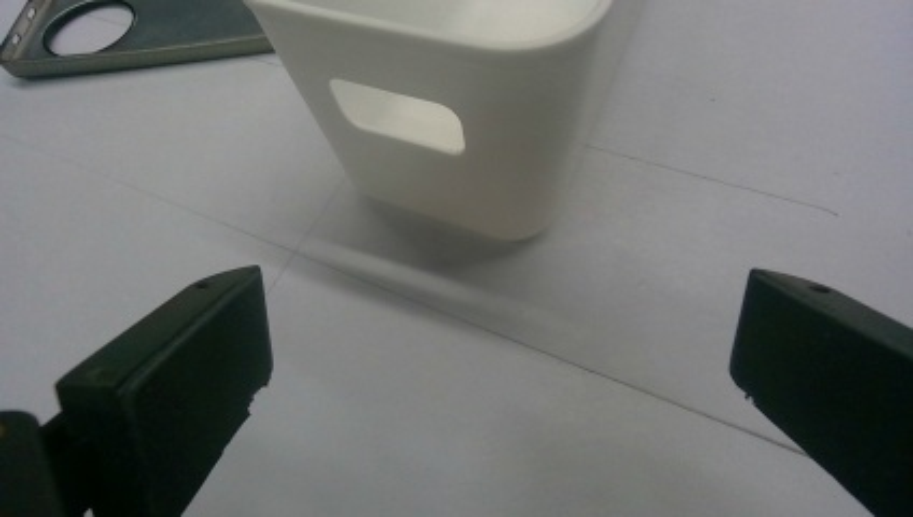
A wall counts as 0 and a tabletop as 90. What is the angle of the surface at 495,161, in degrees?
5
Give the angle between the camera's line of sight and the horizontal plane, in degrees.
62
